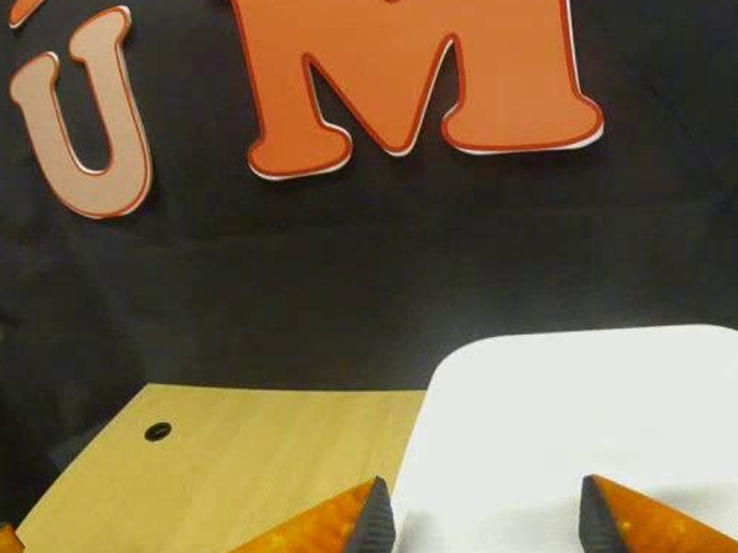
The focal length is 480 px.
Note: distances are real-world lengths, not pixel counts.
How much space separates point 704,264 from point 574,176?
188 mm

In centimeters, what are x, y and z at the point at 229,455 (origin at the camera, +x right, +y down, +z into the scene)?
(-21.2, 28.2, 61.4)

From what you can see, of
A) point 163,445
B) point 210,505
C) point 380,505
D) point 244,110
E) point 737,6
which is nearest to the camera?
point 380,505

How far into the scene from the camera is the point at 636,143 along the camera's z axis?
35.3 cm

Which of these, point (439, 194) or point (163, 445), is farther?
point (163, 445)

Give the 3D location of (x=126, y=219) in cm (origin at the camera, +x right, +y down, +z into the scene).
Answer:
(-32.8, -8.5, 56.7)

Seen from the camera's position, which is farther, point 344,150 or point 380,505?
point 344,150

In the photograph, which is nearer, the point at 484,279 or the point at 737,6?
the point at 737,6

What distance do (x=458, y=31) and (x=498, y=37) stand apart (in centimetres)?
3.3

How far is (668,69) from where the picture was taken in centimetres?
30.5

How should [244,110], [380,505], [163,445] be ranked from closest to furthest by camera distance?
1. [380,505]
2. [244,110]
3. [163,445]

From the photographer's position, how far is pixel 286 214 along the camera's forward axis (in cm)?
49.8

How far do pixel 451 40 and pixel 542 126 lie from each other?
11.6 centimetres

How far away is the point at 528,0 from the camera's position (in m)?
0.305

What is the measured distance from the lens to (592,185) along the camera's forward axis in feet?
1.276

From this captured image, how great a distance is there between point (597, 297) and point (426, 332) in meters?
0.207

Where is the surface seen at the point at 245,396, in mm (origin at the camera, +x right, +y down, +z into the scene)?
(-211, 219, 739)

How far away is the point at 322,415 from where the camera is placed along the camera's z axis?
65.4 centimetres

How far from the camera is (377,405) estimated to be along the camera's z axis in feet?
2.112

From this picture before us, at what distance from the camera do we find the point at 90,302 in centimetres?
71.2

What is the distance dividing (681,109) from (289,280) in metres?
0.466

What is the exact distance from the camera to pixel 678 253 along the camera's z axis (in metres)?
0.405

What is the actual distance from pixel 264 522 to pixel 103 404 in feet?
1.747
